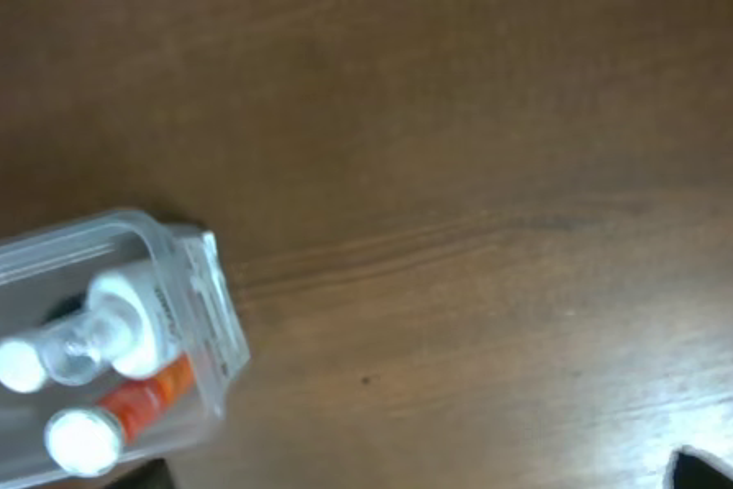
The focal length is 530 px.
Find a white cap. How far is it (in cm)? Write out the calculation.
Pixel: (84, 432)
Opposite edges: (46, 443), (122, 443)
Size in the image = 122 - 46 = 76 px
Physical size ≈ 3.7 cm
Distance from the camera = focal length · physical size / size in the image = 530 · 3.7 / 76 = 25.8 cm
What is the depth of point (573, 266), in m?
0.374
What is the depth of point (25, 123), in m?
0.366
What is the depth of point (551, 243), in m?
0.372
